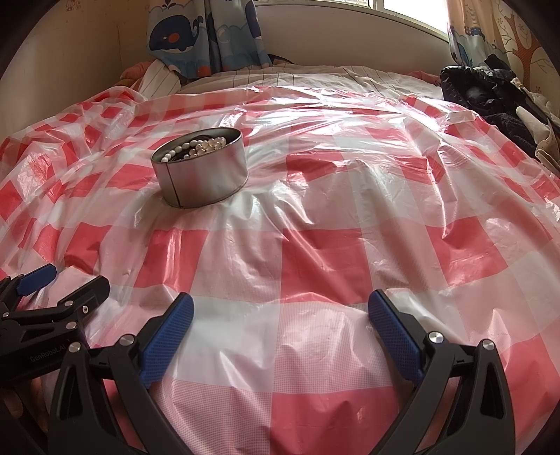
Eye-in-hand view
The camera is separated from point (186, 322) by 98 millimeters.
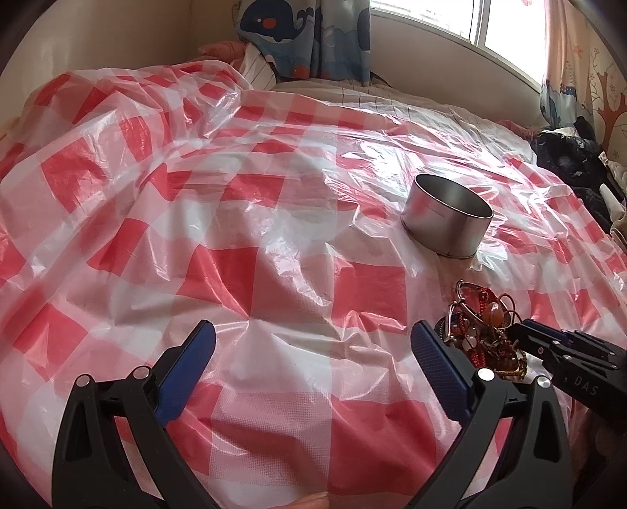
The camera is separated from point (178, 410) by 67 millimeters.
